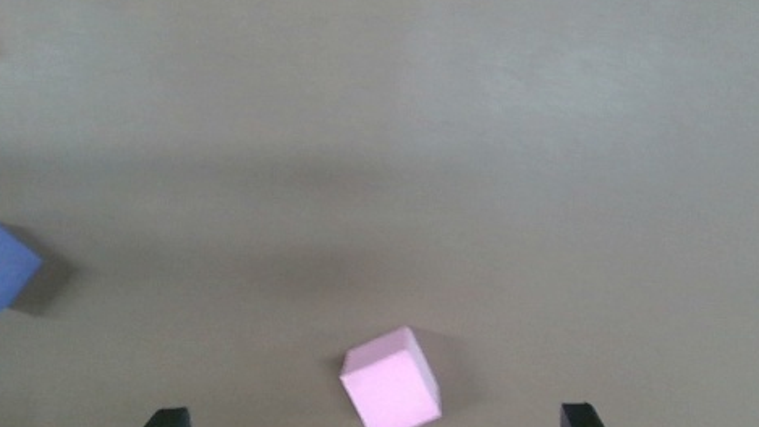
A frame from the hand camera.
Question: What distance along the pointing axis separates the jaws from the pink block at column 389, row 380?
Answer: Approx. 326 millimeters

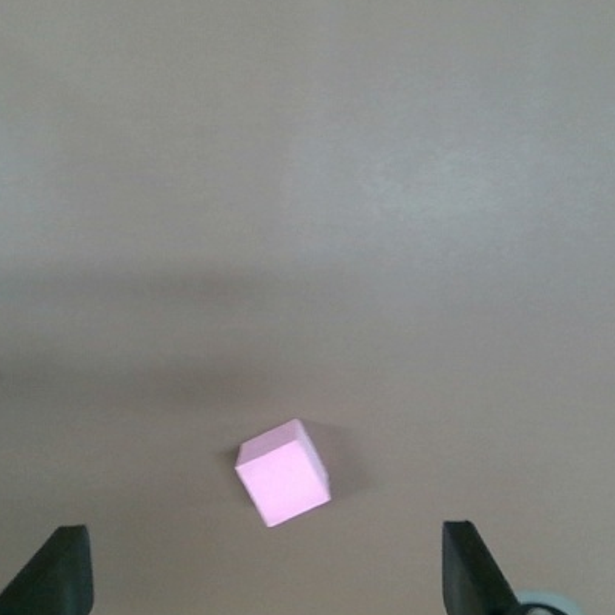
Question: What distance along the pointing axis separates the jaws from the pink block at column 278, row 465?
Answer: Approx. 338 millimeters

